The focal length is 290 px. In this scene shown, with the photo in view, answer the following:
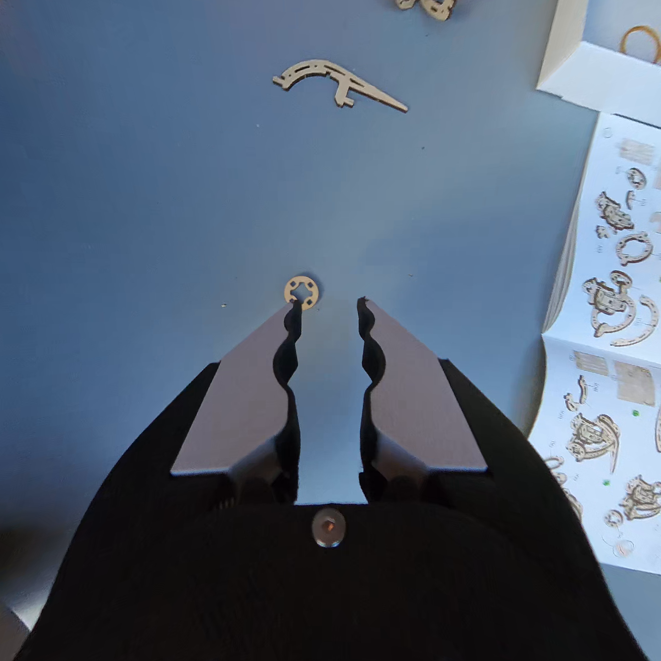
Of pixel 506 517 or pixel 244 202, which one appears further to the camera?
pixel 244 202

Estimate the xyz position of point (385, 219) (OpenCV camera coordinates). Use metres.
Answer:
(0.036, -0.073, 0.186)

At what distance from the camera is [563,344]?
0.19 metres

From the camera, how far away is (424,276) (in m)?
0.19

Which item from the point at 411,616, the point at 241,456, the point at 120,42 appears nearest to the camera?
the point at 411,616

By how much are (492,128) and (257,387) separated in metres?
0.22

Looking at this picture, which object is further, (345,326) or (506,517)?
(345,326)

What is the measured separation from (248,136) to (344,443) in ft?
0.68

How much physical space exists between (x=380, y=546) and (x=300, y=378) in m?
0.14

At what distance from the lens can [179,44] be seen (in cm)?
17.4

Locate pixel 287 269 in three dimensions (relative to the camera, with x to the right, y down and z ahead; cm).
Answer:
(-2.8, -4.0, 18.5)

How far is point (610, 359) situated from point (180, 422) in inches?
10.25

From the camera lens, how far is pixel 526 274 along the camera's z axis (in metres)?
0.19

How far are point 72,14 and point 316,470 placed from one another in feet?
1.04

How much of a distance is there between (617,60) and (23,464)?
42.4 cm

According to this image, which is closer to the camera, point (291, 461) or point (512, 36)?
point (291, 461)

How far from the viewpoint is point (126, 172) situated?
0.18 metres

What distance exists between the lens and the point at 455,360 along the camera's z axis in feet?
0.64

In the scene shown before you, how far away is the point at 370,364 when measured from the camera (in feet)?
0.35

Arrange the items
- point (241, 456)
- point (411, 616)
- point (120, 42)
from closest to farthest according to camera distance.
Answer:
point (411, 616), point (241, 456), point (120, 42)

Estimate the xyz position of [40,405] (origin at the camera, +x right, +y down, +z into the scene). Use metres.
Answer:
(-0.180, 0.046, 0.180)

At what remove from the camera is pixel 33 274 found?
0.577 ft

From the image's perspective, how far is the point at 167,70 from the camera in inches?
6.86
